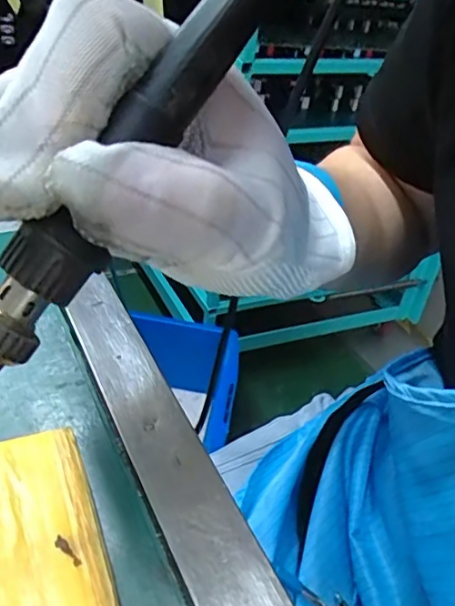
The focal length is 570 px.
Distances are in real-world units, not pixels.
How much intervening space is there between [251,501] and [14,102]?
0.885 feet

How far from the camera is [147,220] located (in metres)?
0.122

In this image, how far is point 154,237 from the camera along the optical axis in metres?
0.125

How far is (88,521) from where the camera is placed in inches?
6.02

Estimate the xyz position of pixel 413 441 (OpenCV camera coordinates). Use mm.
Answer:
(81, 61, 252)

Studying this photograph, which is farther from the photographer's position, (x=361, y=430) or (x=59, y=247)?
(x=361, y=430)

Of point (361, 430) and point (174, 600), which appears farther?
point (361, 430)

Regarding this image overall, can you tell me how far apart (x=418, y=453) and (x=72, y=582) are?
0.164 m

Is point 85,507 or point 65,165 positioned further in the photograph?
point 85,507

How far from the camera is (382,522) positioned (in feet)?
1.089

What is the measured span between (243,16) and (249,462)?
1.017 feet

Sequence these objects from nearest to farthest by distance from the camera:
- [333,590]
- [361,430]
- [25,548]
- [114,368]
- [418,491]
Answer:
[25,548], [114,368], [418,491], [333,590], [361,430]

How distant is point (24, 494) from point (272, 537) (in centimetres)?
19.2

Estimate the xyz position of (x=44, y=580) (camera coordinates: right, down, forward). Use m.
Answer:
(-0.046, 0.069, 0.138)

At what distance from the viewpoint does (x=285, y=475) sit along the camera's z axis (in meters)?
0.340

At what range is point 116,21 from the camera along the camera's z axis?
124mm

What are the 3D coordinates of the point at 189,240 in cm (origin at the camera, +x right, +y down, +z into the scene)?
(-0.9, -1.4, 12.9)

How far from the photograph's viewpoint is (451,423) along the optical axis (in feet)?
0.727

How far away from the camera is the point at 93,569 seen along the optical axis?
5.60 inches

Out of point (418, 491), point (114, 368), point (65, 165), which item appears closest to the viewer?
point (65, 165)

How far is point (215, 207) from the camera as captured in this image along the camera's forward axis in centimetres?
12.7

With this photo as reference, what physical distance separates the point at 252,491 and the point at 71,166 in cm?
26.8

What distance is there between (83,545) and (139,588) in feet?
0.070
